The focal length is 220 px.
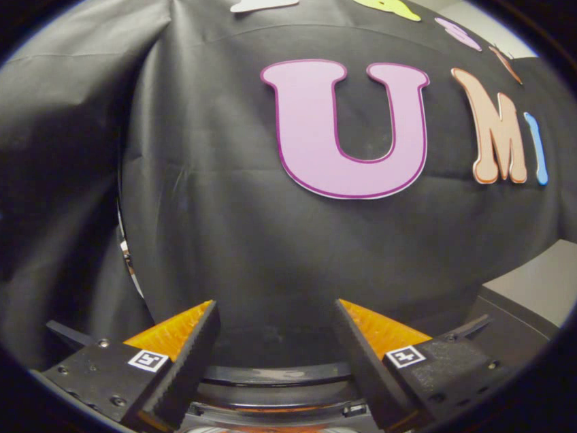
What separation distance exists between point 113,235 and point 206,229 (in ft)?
0.65

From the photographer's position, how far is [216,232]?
14.00 inches

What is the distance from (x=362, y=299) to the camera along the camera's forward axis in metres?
0.35

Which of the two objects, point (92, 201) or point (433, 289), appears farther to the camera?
point (433, 289)

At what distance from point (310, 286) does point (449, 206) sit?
0.30 metres

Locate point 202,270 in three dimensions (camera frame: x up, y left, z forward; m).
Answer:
(-0.109, 0.150, 0.359)

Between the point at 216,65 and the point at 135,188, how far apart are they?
12.00 inches

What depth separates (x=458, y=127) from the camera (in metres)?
0.31

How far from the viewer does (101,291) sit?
0.28 meters

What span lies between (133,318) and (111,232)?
20.8 centimetres

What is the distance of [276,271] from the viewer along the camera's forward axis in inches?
14.11

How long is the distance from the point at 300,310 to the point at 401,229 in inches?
9.24

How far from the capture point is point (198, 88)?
1.041ft

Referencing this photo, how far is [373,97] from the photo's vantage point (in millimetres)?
315

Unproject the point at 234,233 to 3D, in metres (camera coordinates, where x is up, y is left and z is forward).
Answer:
(-0.033, 0.088, 0.356)

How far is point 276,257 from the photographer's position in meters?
0.36

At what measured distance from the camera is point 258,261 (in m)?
0.36

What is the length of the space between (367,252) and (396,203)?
10.5 centimetres

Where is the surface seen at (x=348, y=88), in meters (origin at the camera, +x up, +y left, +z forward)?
(0.254, -0.106, 0.316)
